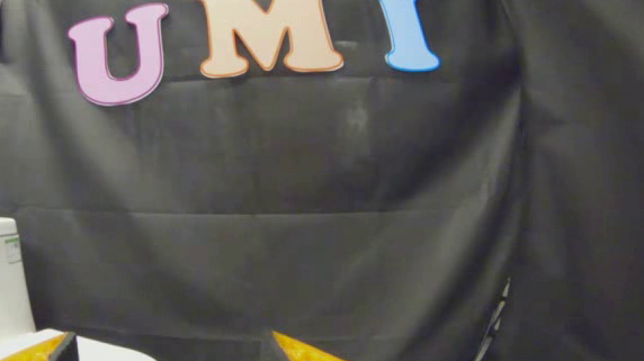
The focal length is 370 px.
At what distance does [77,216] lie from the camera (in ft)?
2.566

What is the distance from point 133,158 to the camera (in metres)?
0.814

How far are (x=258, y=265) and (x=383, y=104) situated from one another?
537mm

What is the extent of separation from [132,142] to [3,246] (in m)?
0.430

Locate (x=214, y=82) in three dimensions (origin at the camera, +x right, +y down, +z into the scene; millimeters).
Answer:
(-242, -270, 824)

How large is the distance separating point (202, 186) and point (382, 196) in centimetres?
43.6

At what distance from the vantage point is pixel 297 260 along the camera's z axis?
864mm

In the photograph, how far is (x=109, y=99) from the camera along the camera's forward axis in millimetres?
797

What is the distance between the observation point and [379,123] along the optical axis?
2.896 ft

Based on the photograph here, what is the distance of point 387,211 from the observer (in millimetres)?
903

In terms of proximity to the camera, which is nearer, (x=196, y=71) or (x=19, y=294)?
(x=19, y=294)

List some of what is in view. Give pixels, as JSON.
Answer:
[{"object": "dark stand", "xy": [485, 340]}]

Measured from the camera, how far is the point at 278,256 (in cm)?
85.6

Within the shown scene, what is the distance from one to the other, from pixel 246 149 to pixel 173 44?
1.151ft

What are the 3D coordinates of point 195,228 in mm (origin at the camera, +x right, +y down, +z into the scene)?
(-296, 132, 828)

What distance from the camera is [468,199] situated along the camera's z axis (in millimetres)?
934

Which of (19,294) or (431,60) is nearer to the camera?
(19,294)
